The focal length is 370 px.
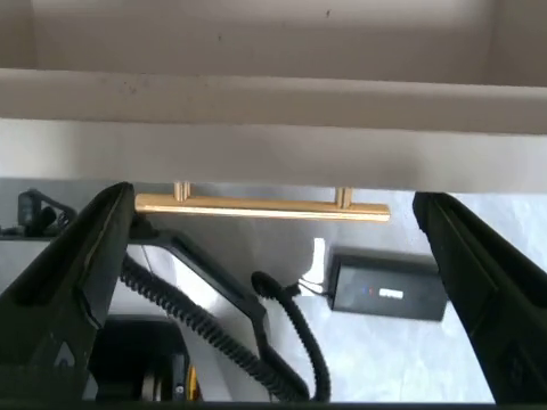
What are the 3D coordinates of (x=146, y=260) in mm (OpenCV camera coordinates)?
(-148, 64, 424)

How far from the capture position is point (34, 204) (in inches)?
17.02

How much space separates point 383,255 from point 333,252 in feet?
0.312

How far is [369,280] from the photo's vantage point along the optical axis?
27.03 inches

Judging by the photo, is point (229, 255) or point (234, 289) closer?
point (234, 289)

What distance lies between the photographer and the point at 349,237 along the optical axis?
71.3 centimetres

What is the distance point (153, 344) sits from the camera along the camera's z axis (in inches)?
18.08

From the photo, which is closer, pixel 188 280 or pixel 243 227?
pixel 188 280

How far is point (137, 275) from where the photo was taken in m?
0.416

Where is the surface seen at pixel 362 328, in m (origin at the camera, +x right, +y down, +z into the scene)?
(0.176, 0.246, 0.755)

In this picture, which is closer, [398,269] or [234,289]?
[234,289]

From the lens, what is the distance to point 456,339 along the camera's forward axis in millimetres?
773

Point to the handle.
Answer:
(262, 207)

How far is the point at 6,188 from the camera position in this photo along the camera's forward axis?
66.8 centimetres

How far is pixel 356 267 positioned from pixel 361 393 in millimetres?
302

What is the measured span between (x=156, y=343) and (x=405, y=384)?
57.1cm

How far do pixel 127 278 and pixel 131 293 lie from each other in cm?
2.8

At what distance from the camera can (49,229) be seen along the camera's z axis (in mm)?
437
